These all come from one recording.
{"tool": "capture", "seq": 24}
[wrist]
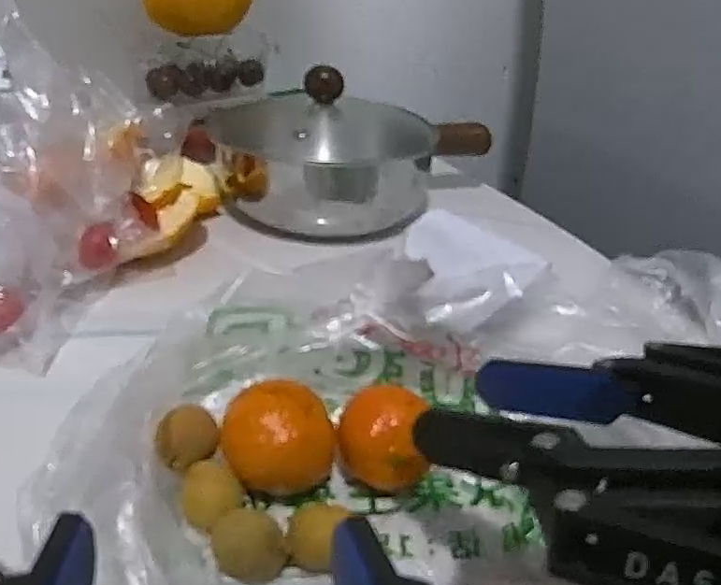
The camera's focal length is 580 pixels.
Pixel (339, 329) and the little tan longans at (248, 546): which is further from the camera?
pixel (339, 329)
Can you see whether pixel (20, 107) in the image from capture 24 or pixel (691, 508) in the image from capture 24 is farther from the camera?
pixel (20, 107) in the image from capture 24
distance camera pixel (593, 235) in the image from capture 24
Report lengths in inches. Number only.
23.8
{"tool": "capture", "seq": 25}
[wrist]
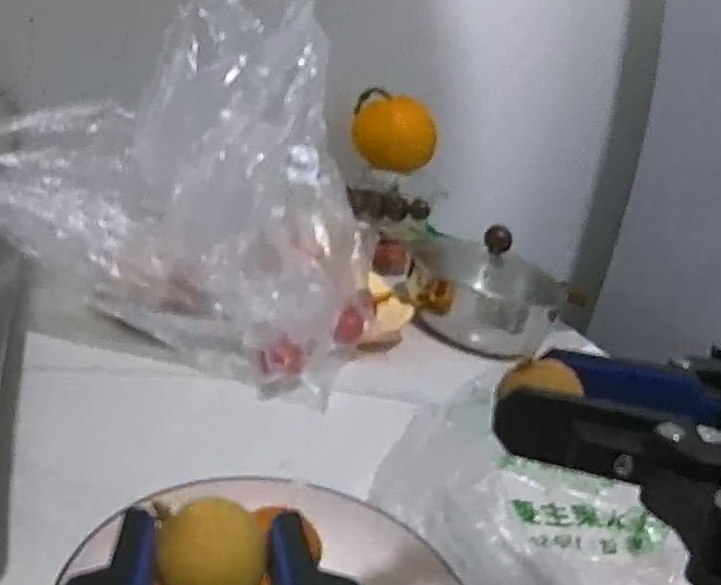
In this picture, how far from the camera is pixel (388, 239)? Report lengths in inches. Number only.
25.8
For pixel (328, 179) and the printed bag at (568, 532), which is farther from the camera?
pixel (328, 179)
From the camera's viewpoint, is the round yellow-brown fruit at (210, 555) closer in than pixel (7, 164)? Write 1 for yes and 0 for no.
1
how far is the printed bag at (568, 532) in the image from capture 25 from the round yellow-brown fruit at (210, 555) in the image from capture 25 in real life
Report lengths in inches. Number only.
11.9
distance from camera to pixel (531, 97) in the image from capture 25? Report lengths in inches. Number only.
34.0
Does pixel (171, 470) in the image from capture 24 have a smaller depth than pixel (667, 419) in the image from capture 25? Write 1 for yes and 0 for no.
0
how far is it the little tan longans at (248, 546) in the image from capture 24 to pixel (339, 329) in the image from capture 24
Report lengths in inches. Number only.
3.9
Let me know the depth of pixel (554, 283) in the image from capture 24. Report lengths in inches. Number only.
11.3
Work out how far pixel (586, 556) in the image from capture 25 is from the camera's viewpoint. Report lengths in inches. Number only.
12.3
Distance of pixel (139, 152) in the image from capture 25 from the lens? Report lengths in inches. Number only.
12.3
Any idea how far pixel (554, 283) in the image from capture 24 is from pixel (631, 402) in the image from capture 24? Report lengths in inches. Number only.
4.7
